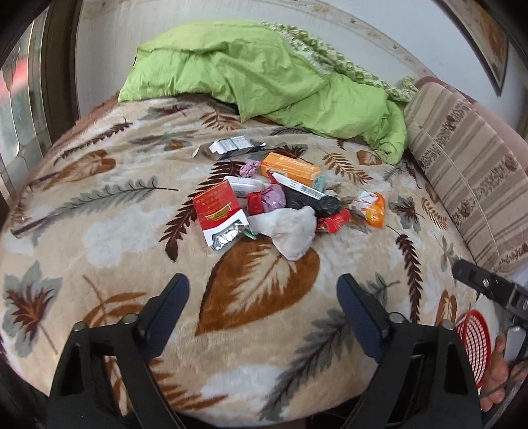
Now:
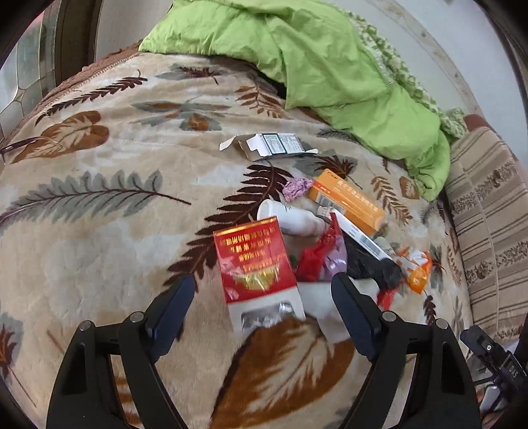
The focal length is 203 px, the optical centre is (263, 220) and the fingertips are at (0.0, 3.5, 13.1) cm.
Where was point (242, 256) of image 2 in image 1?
[210, 205]
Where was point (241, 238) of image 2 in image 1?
[208, 196]
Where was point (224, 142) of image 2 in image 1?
[194, 152]
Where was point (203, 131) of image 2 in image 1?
[180, 148]
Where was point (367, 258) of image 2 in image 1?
[305, 198]
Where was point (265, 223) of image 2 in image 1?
[221, 184]
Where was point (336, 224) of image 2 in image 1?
[274, 179]
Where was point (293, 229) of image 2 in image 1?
[247, 191]
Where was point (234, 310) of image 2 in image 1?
[207, 234]
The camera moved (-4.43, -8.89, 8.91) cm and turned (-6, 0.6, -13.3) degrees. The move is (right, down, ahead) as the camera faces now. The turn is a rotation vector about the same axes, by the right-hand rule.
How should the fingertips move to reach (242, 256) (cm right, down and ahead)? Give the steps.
Match in image 1: (210, 205)
Lens distortion: small
Without the rotation = (210, 205) rotated by (6, -0.6, 13.3) degrees = (214, 171)
Parallax in y = 171 − 256 = -85 px
Pixels from centre = 171 − 220 = -49 px
Depth = (focal length × move down − pixels from centre × move ahead) / parallax = (203 × (-8.89) − (-49) × 8.91) / (-85) = (-1804.67 − (-436.59)) / (-85) = -1368.08 / (-85) = 16.1 cm
Right of the camera = (x − centre x) × depth / focal length = (242 − 263) × 16.1 / 203 = -1.7 cm
Down from the camera = (y − centre y) × depth / focal length = (256 − 220) × 16.1 / 203 = 2.9 cm
Offset = (right, down, depth) − fingertips = (-1.7, 2.9, 16.1) − (0.0, 3.5, 13.1) = (-1.7, -0.6, 3.0) cm
If I closed now, would that point be between the fingertips? no
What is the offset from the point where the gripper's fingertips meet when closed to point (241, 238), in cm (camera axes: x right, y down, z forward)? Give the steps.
Match in image 1: (208, 196)
Lens distortion: small
Without the rotation = (208, 196) rotated by (6, -0.6, 13.3) degrees = (214, 162)
Parallax in y = 162 − 238 = -76 px
Pixels from centre = 162 − 220 = -58 px
Depth = (focal length × move down − pixels from centre × move ahead) / parallax = (203 × (-8.89) − (-58) × 8.91) / (-76) = (-1804.67 − (-516.78)) / (-76) = -1287.89 / (-76) = 16.9 cm
Right of the camera = (x − centre x) × depth / focal length = (241 − 263) × 16.9 / 203 = -1.8 cm
Down from the camera = (y − centre y) × depth / focal length = (238 − 220) × 16.9 / 203 = 1.5 cm
Offset = (right, down, depth) − fingertips = (-1.8, 1.5, 16.9) − (0.0, 3.5, 13.1) = (-1.8, -2.0, 3.8) cm
If I closed now, would that point be between the fingertips? no
